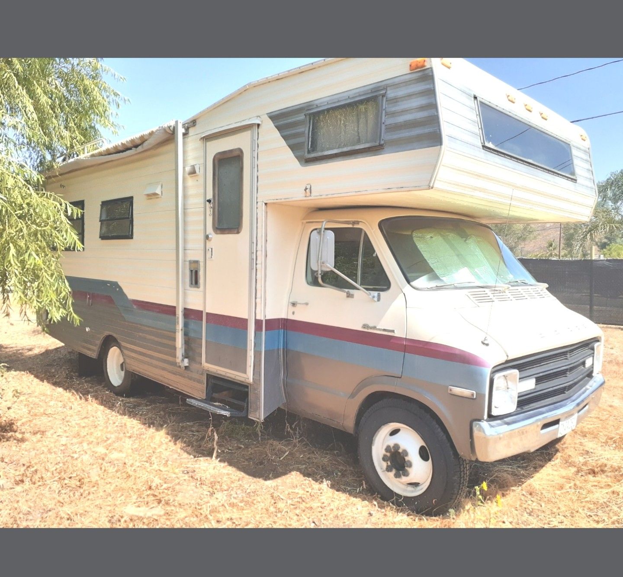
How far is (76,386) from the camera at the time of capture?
7215 millimetres

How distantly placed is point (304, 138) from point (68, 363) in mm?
6655

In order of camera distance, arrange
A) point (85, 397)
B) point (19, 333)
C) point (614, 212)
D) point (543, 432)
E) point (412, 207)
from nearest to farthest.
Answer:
point (543, 432) < point (412, 207) < point (85, 397) < point (19, 333) < point (614, 212)

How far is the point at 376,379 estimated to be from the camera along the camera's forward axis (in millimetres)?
3893

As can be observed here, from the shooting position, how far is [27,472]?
14.2 ft

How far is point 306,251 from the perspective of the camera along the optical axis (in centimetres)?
458

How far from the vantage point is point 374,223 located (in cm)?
411

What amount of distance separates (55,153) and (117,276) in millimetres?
3162

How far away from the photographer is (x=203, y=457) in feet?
15.5

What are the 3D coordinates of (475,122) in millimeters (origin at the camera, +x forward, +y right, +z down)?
(3668, 1194, -1210)

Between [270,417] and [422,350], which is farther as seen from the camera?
[270,417]

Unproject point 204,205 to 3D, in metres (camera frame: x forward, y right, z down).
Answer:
(5.13, -1.08, -0.85)

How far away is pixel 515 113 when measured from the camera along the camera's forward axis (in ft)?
13.8

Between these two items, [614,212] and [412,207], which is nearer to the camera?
[412,207]

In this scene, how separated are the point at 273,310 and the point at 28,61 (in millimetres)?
5681

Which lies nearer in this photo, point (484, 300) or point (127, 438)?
point (484, 300)

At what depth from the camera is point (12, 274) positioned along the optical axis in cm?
479

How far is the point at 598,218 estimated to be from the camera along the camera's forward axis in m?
19.5

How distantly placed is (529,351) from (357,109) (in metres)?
2.18

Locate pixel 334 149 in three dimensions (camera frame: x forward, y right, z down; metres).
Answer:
(3.96, 0.18, -1.09)

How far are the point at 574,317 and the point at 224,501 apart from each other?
3.31 metres

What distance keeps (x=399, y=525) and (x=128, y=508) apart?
2.01m

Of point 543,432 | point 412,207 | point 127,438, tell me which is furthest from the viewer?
point 127,438
